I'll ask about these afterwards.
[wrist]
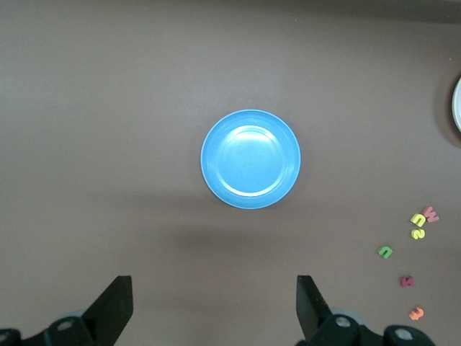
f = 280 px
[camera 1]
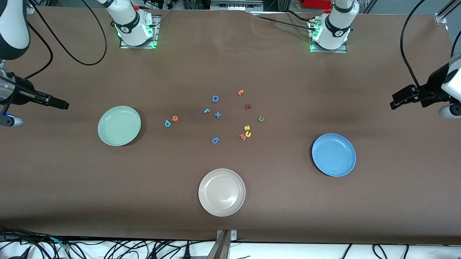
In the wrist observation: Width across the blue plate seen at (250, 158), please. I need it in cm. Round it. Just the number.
20
